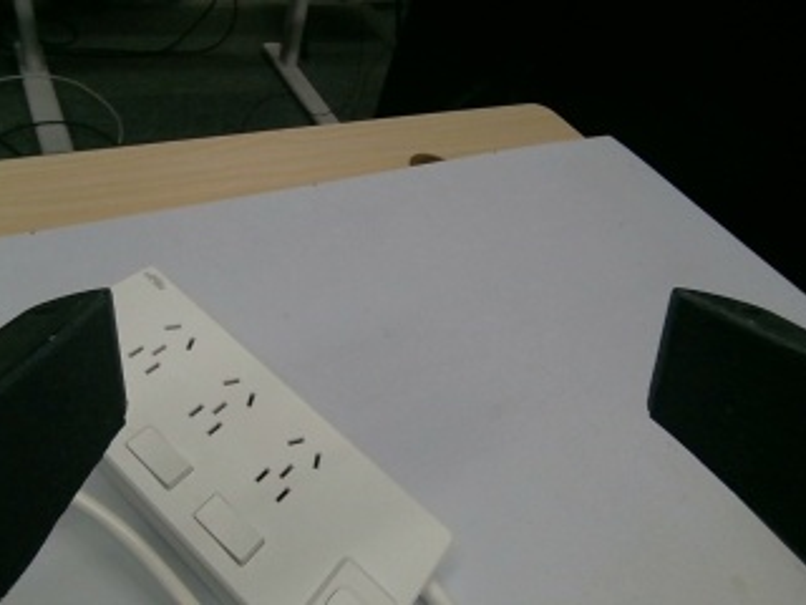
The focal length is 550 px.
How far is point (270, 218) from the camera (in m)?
0.391
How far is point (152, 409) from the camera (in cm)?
25.2
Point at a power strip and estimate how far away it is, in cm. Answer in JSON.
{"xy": [295, 528], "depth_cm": 23.4}
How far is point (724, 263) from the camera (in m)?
0.512
